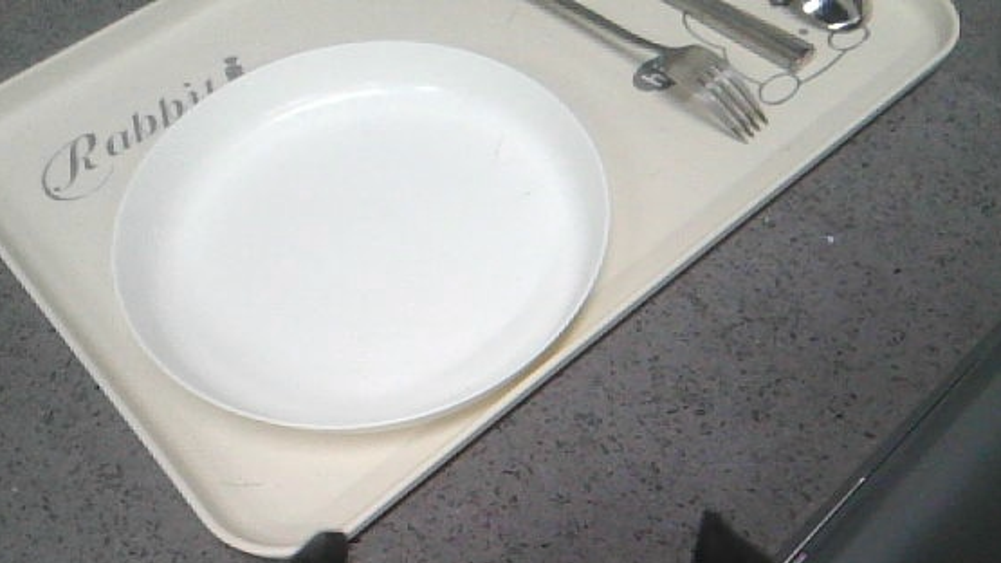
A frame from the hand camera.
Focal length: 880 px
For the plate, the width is 18 centimeters.
